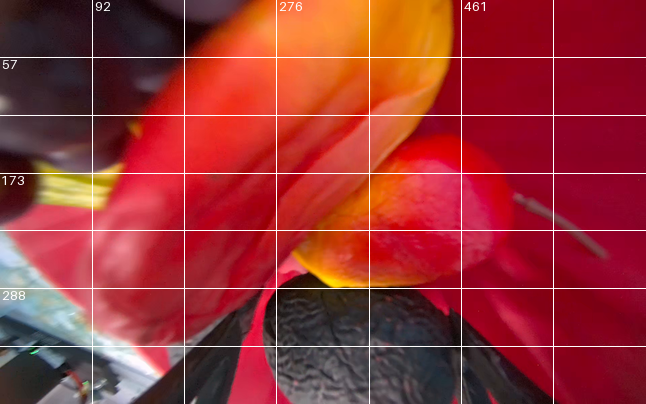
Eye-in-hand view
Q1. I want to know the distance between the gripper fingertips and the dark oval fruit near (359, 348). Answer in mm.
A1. 25 mm.

